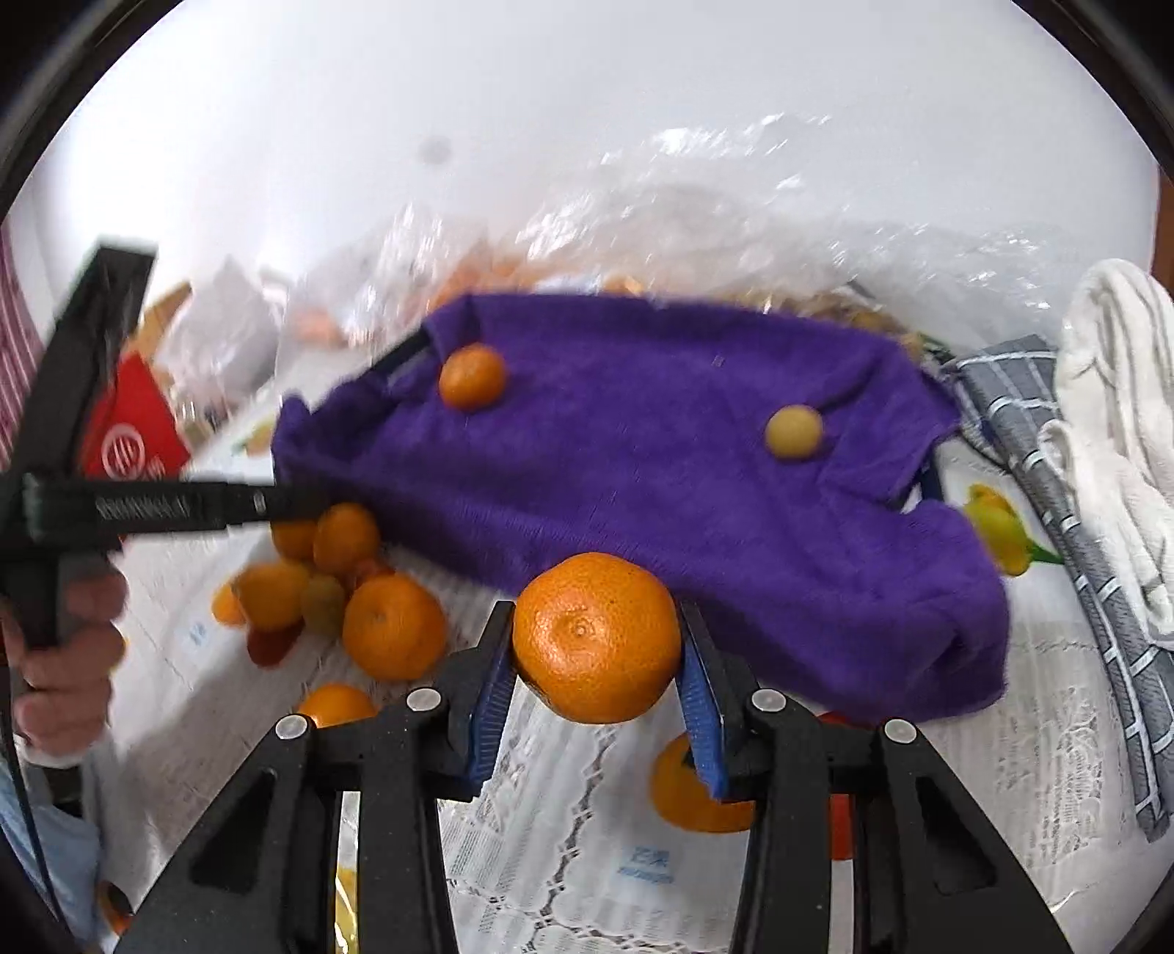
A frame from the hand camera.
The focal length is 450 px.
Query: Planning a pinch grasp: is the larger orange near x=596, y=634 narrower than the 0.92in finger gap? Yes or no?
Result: no
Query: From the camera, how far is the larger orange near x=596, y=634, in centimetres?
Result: 9.5cm
